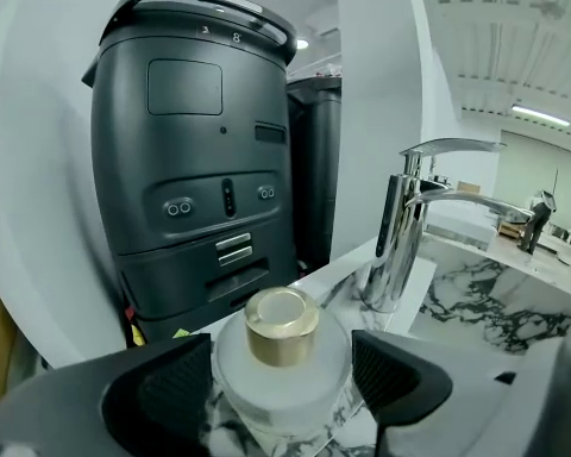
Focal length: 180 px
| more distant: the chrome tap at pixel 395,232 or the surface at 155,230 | the surface at 155,230 |
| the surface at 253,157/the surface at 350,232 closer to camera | the surface at 253,157 |
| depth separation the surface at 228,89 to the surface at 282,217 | 217mm |
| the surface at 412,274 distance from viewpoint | 253mm |
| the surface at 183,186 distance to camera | 351mm |
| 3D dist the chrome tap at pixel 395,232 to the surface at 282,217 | 431mm |
